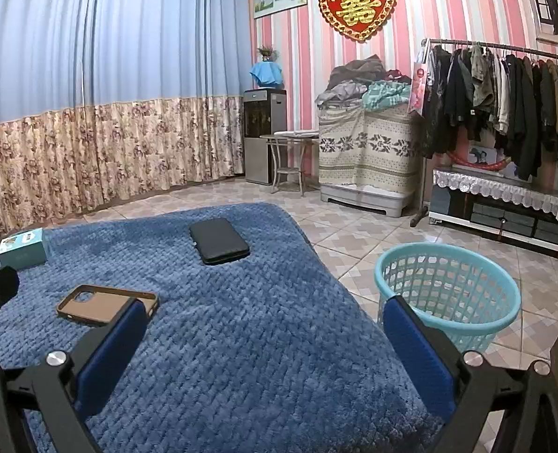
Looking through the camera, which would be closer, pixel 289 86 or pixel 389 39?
pixel 389 39

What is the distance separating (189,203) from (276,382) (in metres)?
2.388

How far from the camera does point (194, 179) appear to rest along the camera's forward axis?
299.9 centimetres

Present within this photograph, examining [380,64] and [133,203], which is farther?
[133,203]

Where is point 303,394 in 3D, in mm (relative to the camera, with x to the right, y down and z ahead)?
(24, 154, 233)

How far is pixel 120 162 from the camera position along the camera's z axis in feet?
7.724

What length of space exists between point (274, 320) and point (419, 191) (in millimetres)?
2196

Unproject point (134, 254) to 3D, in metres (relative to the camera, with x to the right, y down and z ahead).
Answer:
(-0.264, 0.053, 0.483)

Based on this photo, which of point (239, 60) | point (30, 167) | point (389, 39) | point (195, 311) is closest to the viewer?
point (195, 311)

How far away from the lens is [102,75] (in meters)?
1.939

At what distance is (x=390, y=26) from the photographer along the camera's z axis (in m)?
1.970

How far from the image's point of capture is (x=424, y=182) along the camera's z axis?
2.076m

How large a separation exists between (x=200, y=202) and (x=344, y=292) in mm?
2275

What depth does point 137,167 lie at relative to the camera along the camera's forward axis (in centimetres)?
249.8

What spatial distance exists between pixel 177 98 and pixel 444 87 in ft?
7.851

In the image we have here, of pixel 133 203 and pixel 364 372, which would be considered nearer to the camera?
pixel 364 372

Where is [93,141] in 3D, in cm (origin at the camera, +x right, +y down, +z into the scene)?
(-162.5, -73.2, 207.2)

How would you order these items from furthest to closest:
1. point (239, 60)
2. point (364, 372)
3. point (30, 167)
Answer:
point (239, 60), point (30, 167), point (364, 372)

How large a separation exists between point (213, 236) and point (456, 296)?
19.25 inches

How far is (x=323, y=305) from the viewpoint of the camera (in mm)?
358

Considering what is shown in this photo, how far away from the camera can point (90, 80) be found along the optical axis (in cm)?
187.6

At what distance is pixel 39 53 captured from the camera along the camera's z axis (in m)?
1.417

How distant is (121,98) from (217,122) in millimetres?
1101
